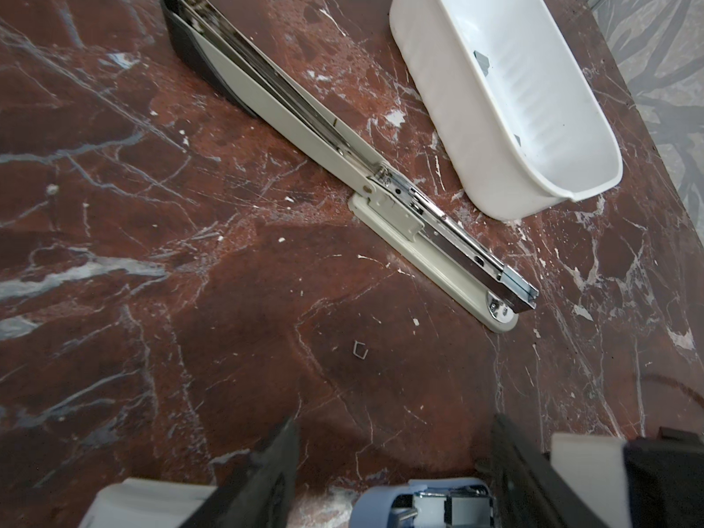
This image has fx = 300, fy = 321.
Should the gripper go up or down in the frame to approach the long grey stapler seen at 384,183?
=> up
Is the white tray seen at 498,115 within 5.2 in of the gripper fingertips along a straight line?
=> no
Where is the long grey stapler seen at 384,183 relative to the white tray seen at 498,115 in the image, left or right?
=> left
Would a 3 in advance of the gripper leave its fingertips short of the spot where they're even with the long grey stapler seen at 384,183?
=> yes
